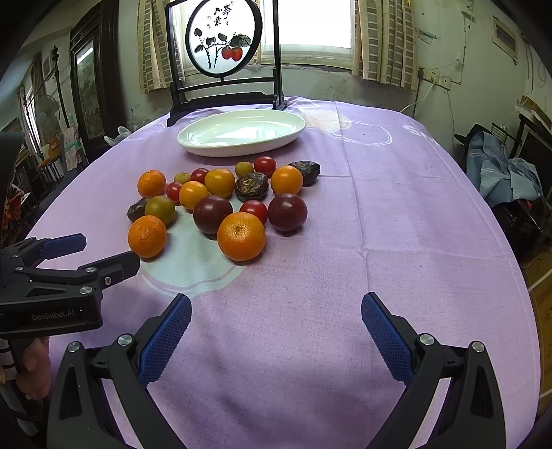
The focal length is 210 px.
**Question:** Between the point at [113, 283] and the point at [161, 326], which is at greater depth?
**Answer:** point at [113, 283]

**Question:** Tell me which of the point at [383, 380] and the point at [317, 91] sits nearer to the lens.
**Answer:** point at [383, 380]

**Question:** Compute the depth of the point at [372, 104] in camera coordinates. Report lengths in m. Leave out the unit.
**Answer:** 0.926

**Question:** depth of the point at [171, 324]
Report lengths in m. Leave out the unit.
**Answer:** 0.084

